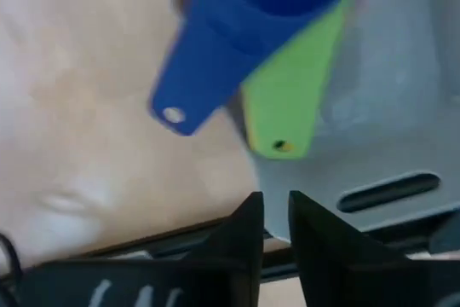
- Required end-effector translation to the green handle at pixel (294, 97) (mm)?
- Right 12 mm, up 35 mm and forward 36 mm.
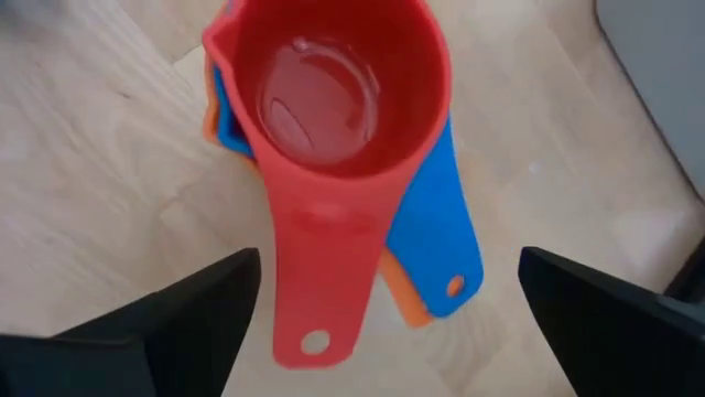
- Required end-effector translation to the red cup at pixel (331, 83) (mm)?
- Left 19 mm, up 50 mm and forward 44 mm.
